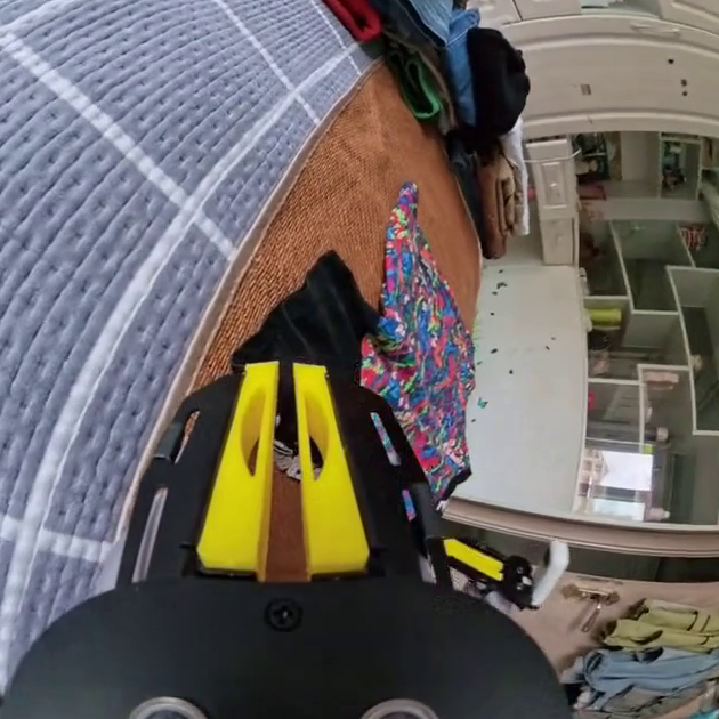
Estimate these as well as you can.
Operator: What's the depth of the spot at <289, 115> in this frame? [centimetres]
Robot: approx. 38.1 centimetres
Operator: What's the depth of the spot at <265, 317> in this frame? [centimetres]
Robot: approx. 35.3 centimetres
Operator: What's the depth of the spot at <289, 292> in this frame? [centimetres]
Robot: approx. 38.4 centimetres
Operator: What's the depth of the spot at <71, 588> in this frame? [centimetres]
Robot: approx. 14.5 centimetres
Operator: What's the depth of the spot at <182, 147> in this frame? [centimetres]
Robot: approx. 24.4 centimetres
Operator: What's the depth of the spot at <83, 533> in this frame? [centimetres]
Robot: approx. 16.6 centimetres
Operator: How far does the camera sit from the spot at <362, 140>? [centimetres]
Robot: approx. 56.7 centimetres
